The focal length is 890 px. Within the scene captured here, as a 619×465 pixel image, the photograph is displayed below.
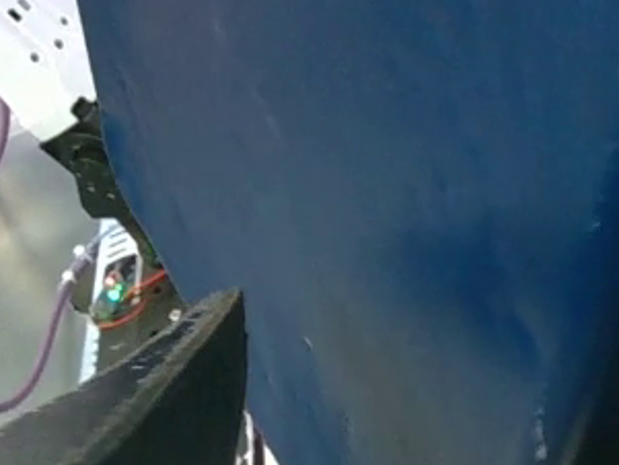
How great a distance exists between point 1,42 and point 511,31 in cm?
51.7

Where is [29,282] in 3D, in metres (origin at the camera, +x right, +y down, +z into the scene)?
(-0.220, 0.040, 0.737)

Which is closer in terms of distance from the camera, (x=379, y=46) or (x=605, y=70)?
(x=605, y=70)

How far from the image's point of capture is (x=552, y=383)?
78mm

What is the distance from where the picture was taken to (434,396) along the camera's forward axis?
10.5 cm

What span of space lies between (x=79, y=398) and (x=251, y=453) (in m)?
0.443

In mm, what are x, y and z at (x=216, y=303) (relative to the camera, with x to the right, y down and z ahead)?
(-13, 11, 135)

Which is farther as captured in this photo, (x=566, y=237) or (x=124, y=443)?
(x=124, y=443)

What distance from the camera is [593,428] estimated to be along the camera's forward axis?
0.266ft

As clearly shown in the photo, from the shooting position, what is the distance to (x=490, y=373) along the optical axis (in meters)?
0.089

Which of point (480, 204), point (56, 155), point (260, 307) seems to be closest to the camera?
point (480, 204)

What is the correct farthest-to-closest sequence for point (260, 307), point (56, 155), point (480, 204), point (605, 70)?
point (56, 155) → point (260, 307) → point (480, 204) → point (605, 70)

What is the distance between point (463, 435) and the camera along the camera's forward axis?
100 mm

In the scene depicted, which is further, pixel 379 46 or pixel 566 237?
pixel 379 46

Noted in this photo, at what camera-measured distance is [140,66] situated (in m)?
0.202

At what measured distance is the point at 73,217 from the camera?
77.4 centimetres

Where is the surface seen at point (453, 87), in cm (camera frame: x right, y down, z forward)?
(1.3, -1.3, 7.7)

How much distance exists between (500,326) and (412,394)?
3.2cm

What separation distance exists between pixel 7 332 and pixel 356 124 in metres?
0.657

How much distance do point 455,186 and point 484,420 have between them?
0.090 feet

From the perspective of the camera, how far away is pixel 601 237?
0.210 ft

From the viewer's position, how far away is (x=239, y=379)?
141 mm
